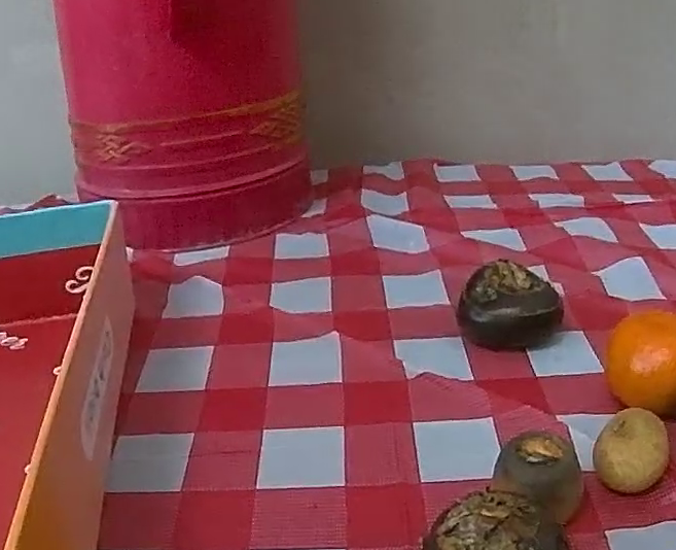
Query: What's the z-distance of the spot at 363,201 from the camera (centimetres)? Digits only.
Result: 46.9
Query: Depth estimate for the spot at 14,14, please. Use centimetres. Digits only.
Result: 51.1
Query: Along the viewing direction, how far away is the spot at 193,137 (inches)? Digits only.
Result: 16.1
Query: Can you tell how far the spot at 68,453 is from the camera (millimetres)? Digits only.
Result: 201
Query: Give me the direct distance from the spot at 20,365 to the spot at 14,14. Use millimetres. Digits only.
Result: 316
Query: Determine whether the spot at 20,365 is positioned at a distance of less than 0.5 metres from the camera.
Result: Yes
